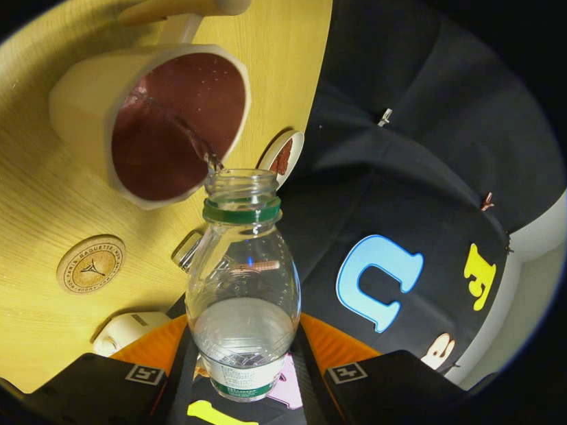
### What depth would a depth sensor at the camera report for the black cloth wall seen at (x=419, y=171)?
0.949 meters

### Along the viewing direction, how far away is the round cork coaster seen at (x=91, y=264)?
0.167 meters

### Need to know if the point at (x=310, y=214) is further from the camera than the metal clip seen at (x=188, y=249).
yes

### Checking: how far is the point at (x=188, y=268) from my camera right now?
0.328 meters

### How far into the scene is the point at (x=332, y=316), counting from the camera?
0.614 meters

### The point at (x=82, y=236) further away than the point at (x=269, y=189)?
yes

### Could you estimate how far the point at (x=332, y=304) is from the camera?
0.630 meters

